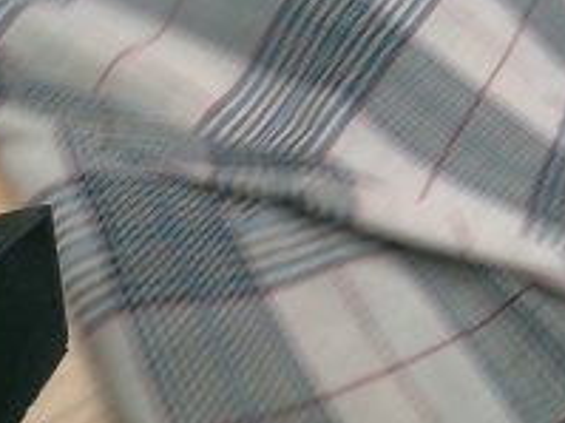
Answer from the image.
Need depth of pixel (495, 117) from the camera. Use a full sentence.
The depth at pixel (495, 117) is 18.7 cm.

Please report the distance between the lens and pixel (38, 163). Use a full sentence.
Looking through the camera, pixel (38, 163) is about 15.0 cm away.

Give the depth of pixel (268, 299) relative to the camera. Use a full sentence.
The camera's distance to pixel (268, 299) comes out to 14.6 cm.

Say the depth of pixel (415, 86). Use a full sentence.
The camera's distance to pixel (415, 86) comes out to 18.1 cm.

In this picture, how far from the camera is pixel (518, 259)? Use a full sentence.
Relative to the camera, pixel (518, 259) sits at a depth of 15.8 cm.

